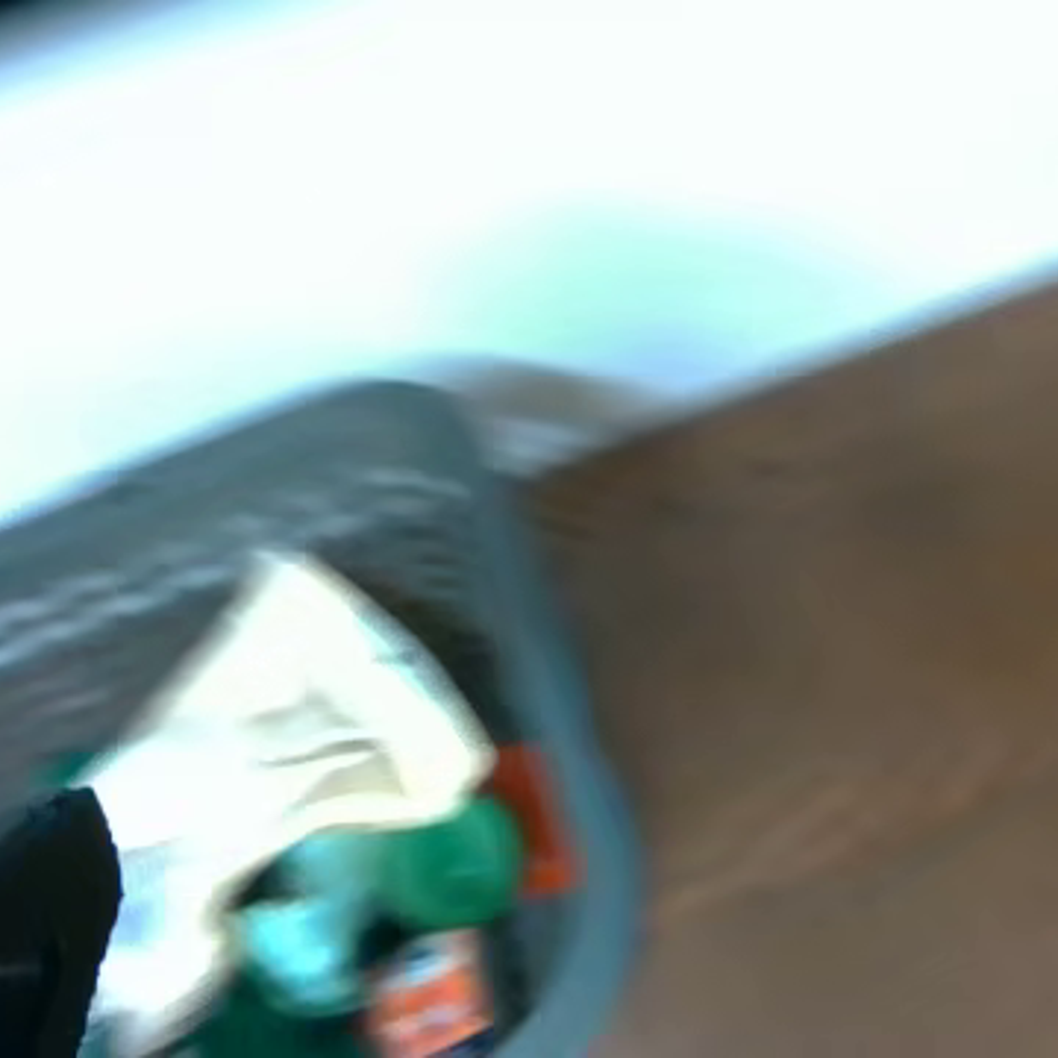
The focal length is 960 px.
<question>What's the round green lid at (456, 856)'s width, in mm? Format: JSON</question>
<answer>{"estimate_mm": 50}</answer>
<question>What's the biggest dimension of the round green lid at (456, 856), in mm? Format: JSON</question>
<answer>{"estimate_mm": 74}</answer>
